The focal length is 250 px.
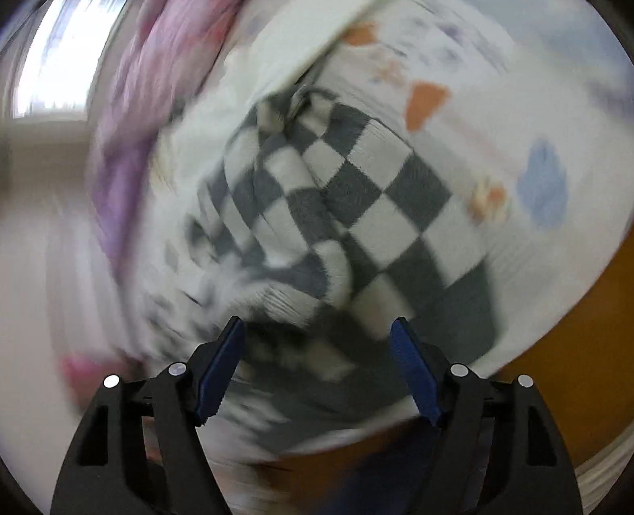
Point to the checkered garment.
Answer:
(340, 213)

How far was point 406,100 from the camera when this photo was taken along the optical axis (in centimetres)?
19.7

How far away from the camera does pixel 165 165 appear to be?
0.492 meters

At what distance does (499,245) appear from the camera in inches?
6.64

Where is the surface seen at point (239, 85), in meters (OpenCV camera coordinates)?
(-0.133, -0.296, 0.335)

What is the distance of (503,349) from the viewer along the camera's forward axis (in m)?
0.167

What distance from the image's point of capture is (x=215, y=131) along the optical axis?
0.375 meters

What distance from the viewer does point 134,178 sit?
60.5cm

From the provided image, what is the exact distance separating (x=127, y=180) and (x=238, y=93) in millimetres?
553

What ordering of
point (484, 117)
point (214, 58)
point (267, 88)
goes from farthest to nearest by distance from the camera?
point (214, 58) → point (267, 88) → point (484, 117)

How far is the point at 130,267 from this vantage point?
808mm

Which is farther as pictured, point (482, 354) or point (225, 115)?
point (225, 115)

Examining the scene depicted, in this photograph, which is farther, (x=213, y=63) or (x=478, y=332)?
(x=213, y=63)

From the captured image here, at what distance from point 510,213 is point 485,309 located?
0.084 metres

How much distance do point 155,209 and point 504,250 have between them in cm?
69.1

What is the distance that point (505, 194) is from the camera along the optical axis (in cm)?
15.9

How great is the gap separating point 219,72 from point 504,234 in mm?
568

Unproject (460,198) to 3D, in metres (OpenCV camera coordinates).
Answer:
(0.122, -0.050, 0.181)
